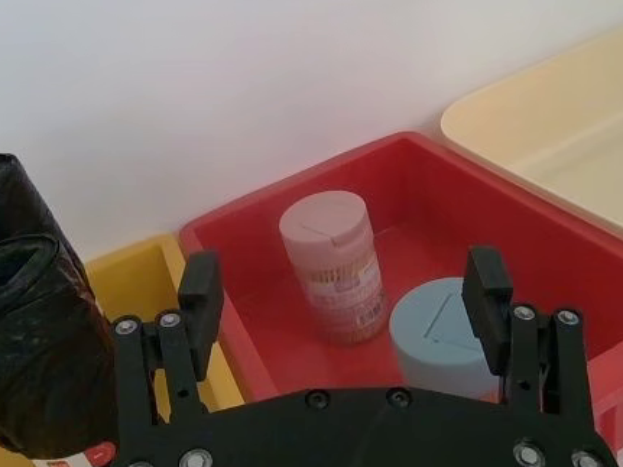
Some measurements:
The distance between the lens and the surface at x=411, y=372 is 22cm.
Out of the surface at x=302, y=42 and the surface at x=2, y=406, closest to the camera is the surface at x=2, y=406.
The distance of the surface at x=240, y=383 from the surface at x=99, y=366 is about 8cm.
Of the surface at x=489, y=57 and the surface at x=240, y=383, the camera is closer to the surface at x=240, y=383.
